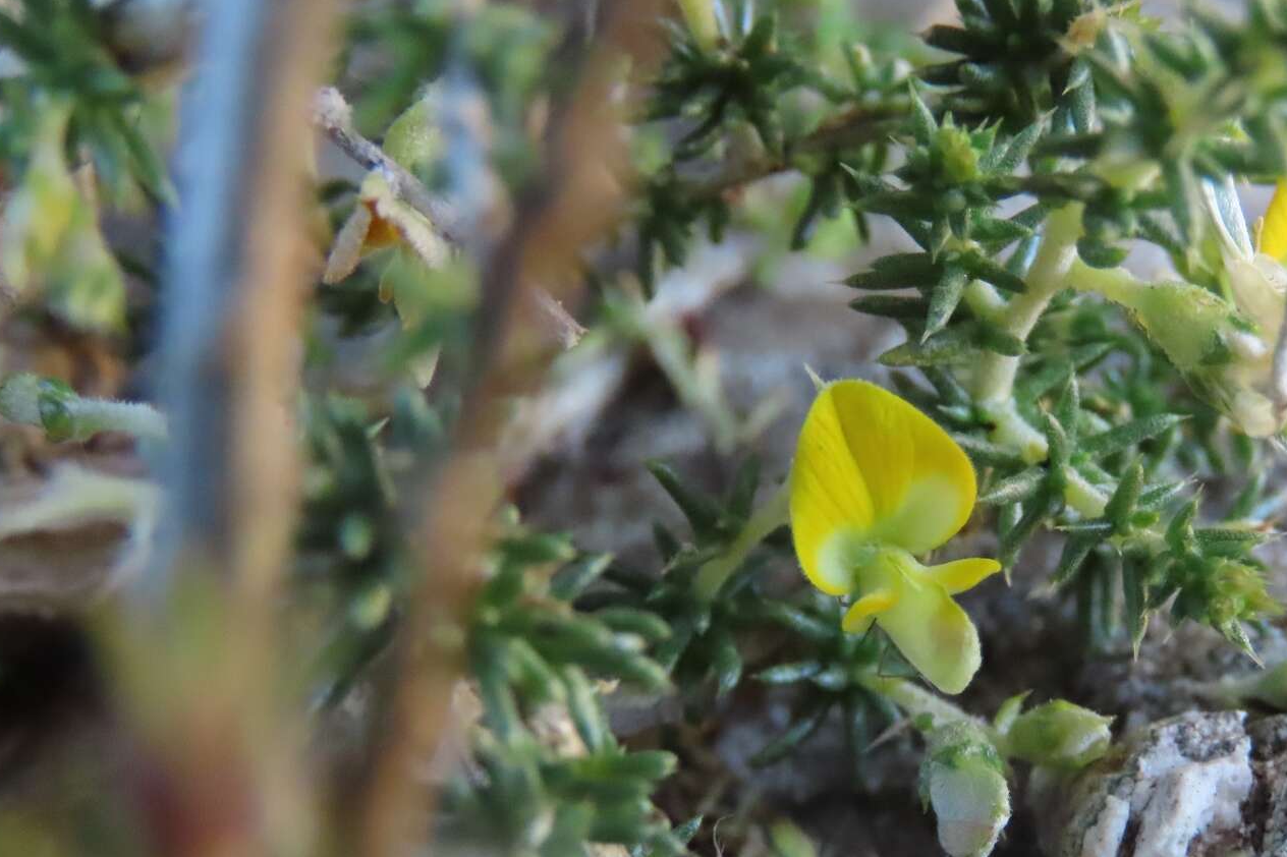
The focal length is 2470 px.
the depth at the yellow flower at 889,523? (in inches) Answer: Around 3.6 inches.
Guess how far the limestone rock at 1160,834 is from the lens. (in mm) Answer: 93 millimetres from the camera.
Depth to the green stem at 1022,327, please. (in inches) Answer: Maybe 3.7 inches.
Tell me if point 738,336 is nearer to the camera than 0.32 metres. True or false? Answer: true
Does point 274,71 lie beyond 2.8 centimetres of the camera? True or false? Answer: true
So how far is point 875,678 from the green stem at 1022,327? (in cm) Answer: They're about 1.5 centimetres apart.
